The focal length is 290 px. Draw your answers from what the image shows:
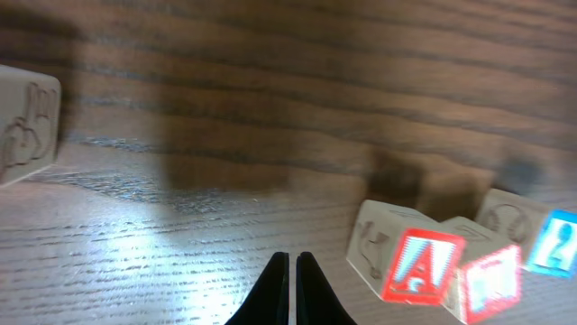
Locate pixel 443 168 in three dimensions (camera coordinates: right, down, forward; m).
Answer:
(0.073, 0.003, 0.140)

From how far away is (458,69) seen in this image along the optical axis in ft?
0.43

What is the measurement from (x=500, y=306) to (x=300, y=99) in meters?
0.12

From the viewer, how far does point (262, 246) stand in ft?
0.41

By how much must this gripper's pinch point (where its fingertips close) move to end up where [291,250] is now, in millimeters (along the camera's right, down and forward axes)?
(1, 4, 32)

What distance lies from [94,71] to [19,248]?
66 millimetres

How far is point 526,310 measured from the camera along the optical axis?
18.0 cm

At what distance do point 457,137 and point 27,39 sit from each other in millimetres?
169

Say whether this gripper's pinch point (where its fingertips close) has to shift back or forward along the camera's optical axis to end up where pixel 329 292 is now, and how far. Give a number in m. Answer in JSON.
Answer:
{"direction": "back", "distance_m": 0.028}

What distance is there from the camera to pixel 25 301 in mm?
104

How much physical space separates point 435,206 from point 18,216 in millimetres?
169

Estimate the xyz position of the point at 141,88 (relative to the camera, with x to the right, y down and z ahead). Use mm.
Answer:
(-51, -25, 99)

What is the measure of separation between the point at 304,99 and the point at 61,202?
9.4cm

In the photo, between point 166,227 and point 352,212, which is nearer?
point 166,227

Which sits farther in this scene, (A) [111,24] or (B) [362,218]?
(B) [362,218]

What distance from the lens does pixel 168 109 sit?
103mm

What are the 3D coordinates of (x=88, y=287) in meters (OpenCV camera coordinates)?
(-0.076, 0.047, 0.108)

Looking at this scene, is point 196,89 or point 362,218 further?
point 362,218

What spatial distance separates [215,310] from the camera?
12.4cm

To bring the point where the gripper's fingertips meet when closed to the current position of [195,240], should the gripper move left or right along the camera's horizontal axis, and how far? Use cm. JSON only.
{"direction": "left", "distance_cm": 3.7}

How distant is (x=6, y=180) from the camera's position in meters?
0.07

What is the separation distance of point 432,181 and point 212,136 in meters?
0.10

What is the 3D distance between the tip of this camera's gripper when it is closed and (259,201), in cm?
3.2

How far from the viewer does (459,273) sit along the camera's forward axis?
0.381 ft

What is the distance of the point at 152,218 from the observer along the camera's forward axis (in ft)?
0.36
